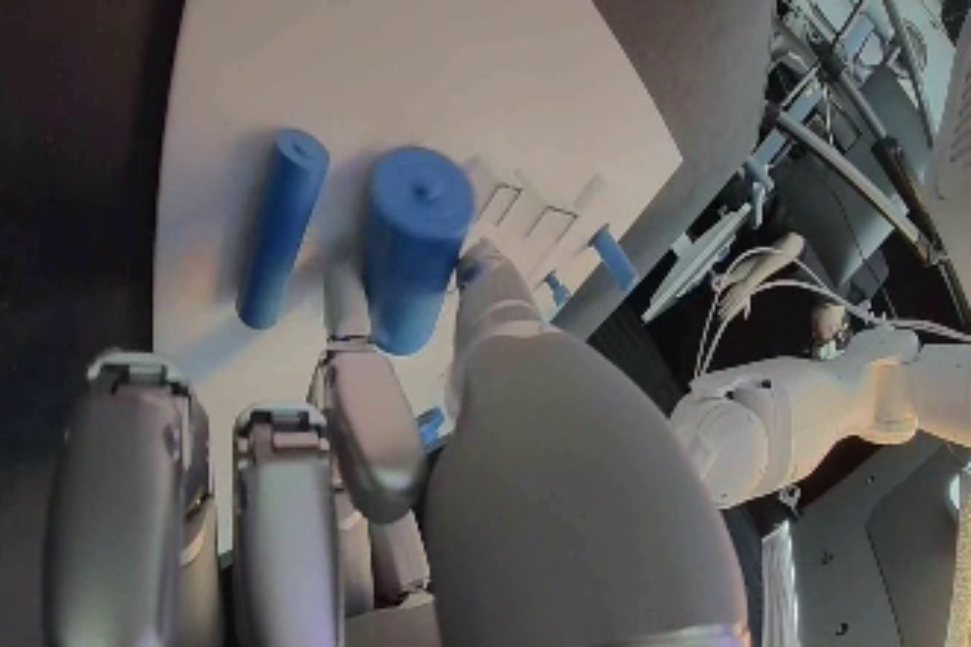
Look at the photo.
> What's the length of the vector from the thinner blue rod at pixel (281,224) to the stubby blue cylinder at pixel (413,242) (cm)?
Somewhere around 3.7 cm.
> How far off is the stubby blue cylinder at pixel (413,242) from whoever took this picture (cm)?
Estimated at 10.9 cm.
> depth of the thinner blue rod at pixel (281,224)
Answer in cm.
Somewhere near 9.0 cm.
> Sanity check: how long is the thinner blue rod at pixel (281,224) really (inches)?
It's 1.9 in long.
